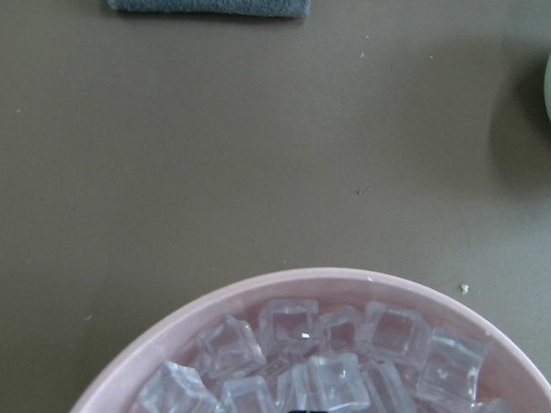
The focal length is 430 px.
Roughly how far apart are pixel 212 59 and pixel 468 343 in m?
0.207

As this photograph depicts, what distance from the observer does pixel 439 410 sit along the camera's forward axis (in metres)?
0.177

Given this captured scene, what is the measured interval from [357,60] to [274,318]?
0.179m

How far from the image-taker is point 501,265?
26.6 centimetres

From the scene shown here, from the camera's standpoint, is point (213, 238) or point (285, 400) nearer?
point (285, 400)

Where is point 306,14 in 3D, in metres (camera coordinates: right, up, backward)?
(0.020, 0.122, -0.268)

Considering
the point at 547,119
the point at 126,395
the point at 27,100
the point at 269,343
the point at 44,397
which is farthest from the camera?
the point at 547,119

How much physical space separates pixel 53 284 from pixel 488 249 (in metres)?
0.257

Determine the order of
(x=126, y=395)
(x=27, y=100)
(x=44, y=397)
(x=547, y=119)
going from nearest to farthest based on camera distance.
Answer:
(x=126, y=395) < (x=44, y=397) < (x=27, y=100) < (x=547, y=119)

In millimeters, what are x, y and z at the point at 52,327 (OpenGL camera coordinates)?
(-120, -66, -229)

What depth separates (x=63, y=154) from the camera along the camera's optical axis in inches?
9.54

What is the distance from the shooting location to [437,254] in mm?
262

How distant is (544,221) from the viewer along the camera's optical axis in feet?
0.900

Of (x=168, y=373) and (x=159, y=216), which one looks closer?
(x=168, y=373)

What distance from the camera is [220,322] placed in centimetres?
17.3

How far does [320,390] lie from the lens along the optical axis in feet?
0.577

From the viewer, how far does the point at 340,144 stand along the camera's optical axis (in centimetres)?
26.4

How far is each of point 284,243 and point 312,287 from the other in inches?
3.00

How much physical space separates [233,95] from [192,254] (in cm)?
9.9

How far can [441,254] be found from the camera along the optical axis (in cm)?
26.3

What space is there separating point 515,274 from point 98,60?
0.287 meters

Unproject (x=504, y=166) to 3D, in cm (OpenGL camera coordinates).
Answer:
(14.8, 2.6, -27.6)

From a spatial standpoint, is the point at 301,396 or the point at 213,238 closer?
the point at 301,396
